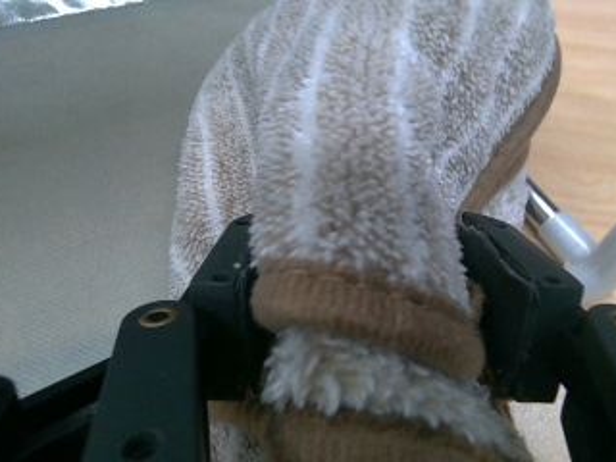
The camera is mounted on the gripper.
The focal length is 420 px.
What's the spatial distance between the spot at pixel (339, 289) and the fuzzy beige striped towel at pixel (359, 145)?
3.1 centimetres

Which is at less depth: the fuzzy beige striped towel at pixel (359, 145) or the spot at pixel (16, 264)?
the fuzzy beige striped towel at pixel (359, 145)

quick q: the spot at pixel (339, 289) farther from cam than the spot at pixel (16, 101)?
nope

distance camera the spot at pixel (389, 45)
9.5 centimetres

